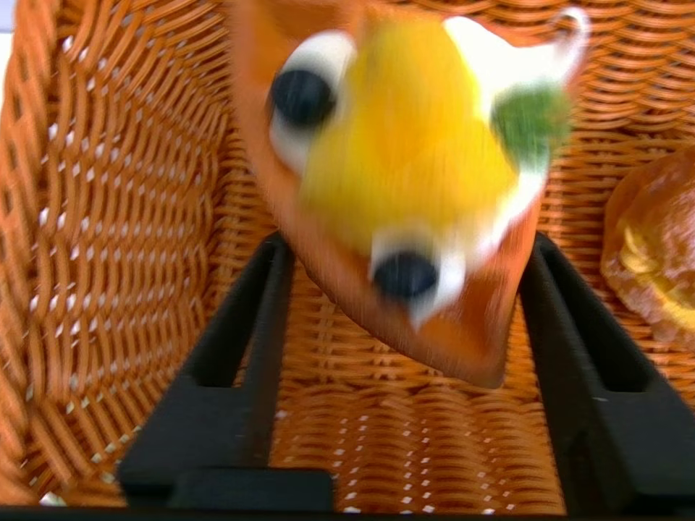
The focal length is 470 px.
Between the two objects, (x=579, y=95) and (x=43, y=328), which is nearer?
(x=43, y=328)

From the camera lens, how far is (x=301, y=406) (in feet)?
0.602

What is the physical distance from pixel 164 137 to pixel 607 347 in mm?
164

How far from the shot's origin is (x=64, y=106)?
5.71 inches

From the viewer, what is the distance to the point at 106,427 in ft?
0.476

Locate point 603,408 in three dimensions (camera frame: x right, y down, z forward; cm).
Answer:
(4.6, 2.7, 8.3)

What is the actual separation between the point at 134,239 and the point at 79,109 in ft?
0.150

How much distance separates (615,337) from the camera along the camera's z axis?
9.8 centimetres

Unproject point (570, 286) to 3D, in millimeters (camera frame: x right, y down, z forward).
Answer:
(55, 6, 115)

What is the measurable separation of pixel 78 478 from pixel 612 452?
0.435ft

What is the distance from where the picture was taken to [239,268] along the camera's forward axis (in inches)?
8.03

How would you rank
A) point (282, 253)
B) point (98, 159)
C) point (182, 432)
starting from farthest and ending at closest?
point (98, 159) > point (282, 253) > point (182, 432)

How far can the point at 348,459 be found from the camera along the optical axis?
0.509 feet

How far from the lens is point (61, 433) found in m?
0.134

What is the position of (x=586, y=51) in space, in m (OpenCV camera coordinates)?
(0.089, -0.078, 0.173)

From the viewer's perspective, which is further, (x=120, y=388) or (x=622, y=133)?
(x=622, y=133)

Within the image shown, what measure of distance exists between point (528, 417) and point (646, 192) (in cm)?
9.3

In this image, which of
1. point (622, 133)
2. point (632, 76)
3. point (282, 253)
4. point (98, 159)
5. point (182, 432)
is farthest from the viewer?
point (622, 133)

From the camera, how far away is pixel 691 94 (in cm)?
18.6

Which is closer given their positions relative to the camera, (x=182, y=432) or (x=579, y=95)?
(x=182, y=432)

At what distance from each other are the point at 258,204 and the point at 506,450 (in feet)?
0.455

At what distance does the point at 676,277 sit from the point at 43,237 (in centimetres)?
19.7

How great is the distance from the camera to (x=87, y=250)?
15.3 centimetres
